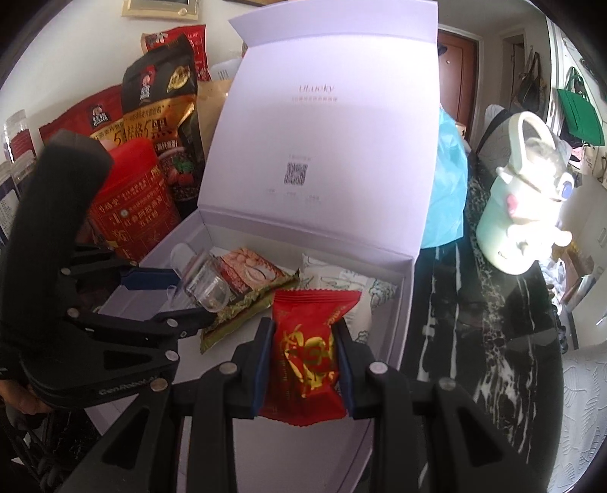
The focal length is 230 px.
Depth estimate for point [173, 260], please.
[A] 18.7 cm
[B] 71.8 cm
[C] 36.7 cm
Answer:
[A]
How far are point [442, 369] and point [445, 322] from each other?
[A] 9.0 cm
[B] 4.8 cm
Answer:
[B]
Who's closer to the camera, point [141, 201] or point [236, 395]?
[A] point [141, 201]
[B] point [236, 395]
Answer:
[B]
